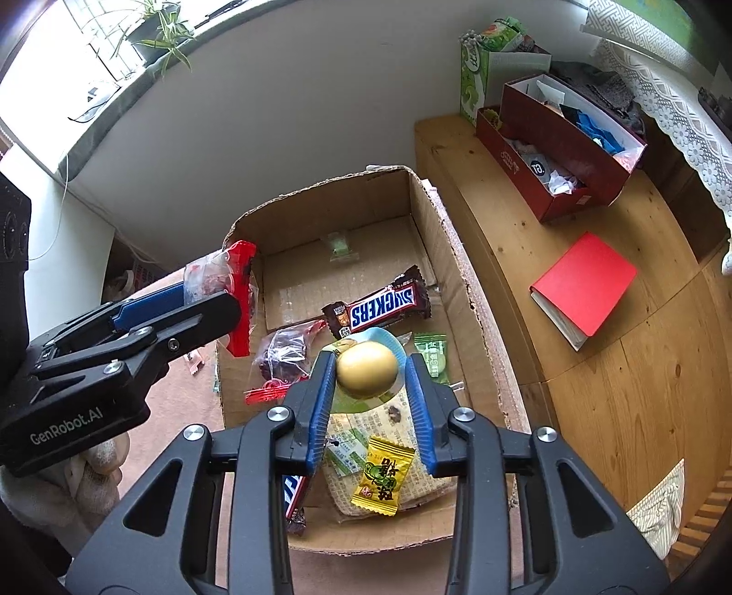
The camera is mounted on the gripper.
[request] Please compute the straight-line distance between the spot at (287, 144) and the spot at (414, 306). Give it in mm. Tell me briefly.
[reply] My estimate is 620 mm.
[request] Out of the spot at (210, 154) and the spot at (282, 260), which is closer in? Tell me briefly.
[reply] The spot at (282, 260).
[request] Which is the more distant of the spot at (442, 150) and the spot at (414, 306)? Tell me briefly.
[reply] Looks like the spot at (442, 150).
[request] hey which is further back, the spot at (331, 453) or the spot at (287, 144)
Tell me briefly.
[reply] The spot at (287, 144).
